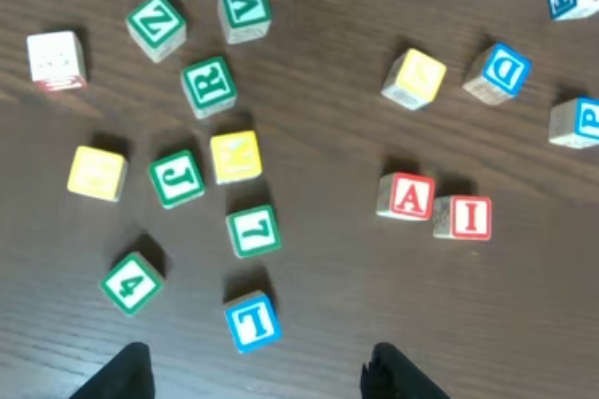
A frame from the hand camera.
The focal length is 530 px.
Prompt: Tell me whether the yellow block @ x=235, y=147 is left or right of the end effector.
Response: left

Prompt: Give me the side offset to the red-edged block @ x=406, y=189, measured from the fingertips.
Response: right 0.105 m

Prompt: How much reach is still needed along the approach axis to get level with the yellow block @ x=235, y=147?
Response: 0.257 m

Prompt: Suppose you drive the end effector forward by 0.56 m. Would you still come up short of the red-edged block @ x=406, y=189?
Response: no

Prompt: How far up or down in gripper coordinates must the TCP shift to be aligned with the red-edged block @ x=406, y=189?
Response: down 0.088 m

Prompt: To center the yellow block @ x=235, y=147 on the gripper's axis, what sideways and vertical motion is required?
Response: left 0.013 m / down 0.058 m

